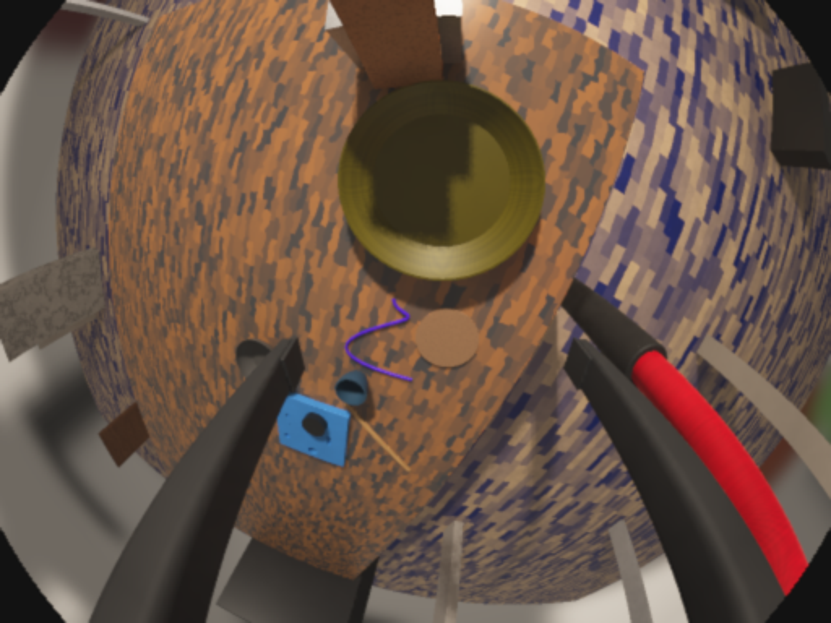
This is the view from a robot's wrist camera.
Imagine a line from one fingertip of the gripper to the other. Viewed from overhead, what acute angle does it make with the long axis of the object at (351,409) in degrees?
56 degrees.
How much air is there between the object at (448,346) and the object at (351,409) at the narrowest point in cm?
17 cm.
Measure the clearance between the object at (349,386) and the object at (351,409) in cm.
4 cm.
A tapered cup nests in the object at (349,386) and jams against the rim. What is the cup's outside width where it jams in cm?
5 cm.
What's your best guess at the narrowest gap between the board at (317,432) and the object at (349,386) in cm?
6 cm.
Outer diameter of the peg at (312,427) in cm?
5 cm.
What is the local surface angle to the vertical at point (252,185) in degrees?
90 degrees.
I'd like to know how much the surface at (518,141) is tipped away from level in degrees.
40 degrees.
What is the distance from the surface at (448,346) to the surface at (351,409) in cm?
21 cm.
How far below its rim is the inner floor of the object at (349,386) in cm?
4 cm.
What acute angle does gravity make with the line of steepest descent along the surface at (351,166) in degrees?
49 degrees.
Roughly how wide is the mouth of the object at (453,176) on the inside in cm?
24 cm.
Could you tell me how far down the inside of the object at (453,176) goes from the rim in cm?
3 cm.
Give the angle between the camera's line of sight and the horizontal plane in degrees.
68 degrees.
